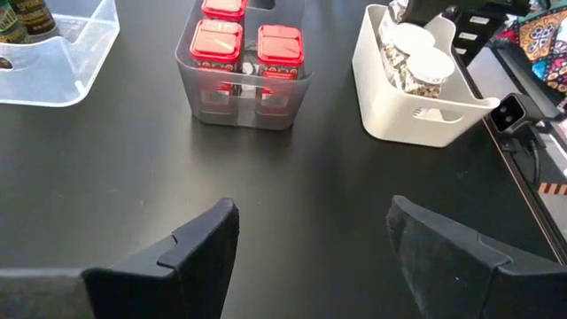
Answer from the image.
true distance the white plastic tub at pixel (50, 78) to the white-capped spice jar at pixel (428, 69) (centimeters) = 38.4
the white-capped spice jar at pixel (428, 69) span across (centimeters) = 4.2
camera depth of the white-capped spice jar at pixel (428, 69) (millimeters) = 290
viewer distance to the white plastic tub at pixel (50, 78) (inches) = 11.3
